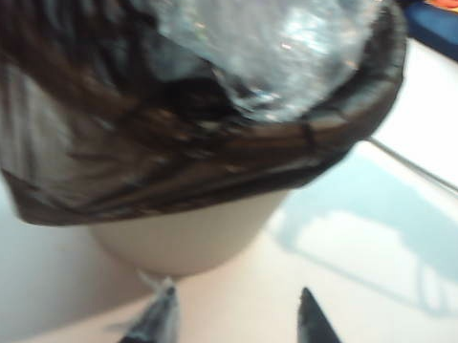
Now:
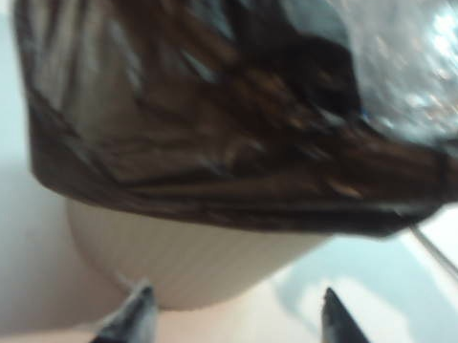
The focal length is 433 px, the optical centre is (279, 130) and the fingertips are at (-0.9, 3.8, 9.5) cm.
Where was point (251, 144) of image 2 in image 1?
[156, 159]
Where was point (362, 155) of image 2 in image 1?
[239, 143]
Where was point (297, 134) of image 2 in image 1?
[185, 145]
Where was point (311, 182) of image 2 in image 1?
[211, 170]
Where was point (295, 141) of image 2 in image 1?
[184, 150]
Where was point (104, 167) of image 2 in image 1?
[60, 203]
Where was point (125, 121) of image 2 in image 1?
[68, 168]
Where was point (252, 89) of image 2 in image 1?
[148, 123]
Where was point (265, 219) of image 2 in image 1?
[189, 202]
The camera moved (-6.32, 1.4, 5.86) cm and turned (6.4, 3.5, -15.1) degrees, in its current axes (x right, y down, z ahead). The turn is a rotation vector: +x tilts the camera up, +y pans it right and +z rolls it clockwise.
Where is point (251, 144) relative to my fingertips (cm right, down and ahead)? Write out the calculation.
Match in image 1: (156, 159)
Lens distortion: small
Without the rotation = (156, 159) rotated by (-6.4, -3.5, 15.1) degrees = (116, 171)
Parallax in x = 116 - 251 = -135 px
Pixels from centre = 116 - 279 = -163 px
Depth = (focal length * move right - pixels from centre * move ahead) / parallax = (433 * (-6.32) - (-163) * 5.86) / (-135) = (-2736.56 - (-955.18)) / (-135) = -1781.38 / (-135) = 13.2 cm
Right of the camera = (x - centre x) * depth / focal length = (251 - 279) * 13.2 / 433 = -0.9 cm
Down from the camera = (y - centre y) * depth / focal length = (144 - 130) * 13.2 / 433 = 0.4 cm
From the fingertips = (right, down, depth) - fingertips = (-0.9, 0.4, 13.2) - (-0.9, 3.8, 9.5) = (0.0, -3.4, 3.7) cm
Between the fingers? no
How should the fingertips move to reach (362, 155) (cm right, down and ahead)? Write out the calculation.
Match in image 1: (239, 143)
Lens distortion: small
Without the rotation = (239, 143) rotated by (-6.4, -3.5, 15.1) degrees = (204, 177)
Parallax in x = 204 - 362 = -158 px
Pixels from centre = 204 - 279 = -75 px
Depth = (focal length * move right - pixels from centre * move ahead) / parallax = (433 * (-6.32) - (-75) * 5.86) / (-158) = (-2736.56 - (-439.5)) / (-158) = -2297.06 / (-158) = 14.5 cm
Right of the camera = (x - centre x) * depth / focal length = (362 - 279) * 14.5 / 433 = 2.8 cm
Down from the camera = (y - centre y) * depth / focal length = (155 - 130) * 14.5 / 433 = 0.8 cm
From the fingertips = (right, down, depth) - fingertips = (2.8, 0.8, 14.5) - (-0.9, 3.8, 9.5) = (3.7, -3.0, 5.0) cm
Between the fingers? no
